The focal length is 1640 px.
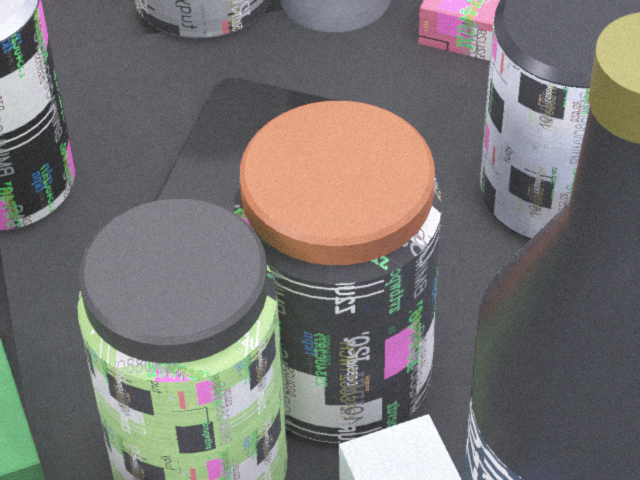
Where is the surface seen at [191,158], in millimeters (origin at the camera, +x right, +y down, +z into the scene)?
(-61, -39, 781)

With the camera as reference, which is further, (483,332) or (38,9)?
(38,9)

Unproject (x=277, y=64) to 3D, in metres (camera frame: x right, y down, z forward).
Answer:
(-0.022, -0.089, 0.833)

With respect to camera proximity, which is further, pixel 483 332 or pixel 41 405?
pixel 41 405

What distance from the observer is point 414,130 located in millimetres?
620

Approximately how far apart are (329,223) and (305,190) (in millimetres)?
18

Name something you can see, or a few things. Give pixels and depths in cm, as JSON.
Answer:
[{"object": "jar", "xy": [184, 344], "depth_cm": 55.8}]

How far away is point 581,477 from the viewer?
0.487m

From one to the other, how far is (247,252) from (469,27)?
28.2 centimetres

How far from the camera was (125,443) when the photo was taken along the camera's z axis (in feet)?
2.013

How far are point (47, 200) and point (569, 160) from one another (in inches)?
9.45

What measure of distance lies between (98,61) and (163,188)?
0.336ft

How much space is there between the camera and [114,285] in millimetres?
571

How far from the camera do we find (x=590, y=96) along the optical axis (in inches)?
16.32

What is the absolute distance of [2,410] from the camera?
2.196 feet

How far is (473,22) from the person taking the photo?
815 mm

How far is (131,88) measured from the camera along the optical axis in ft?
2.702

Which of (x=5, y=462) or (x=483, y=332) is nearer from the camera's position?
(x=483, y=332)
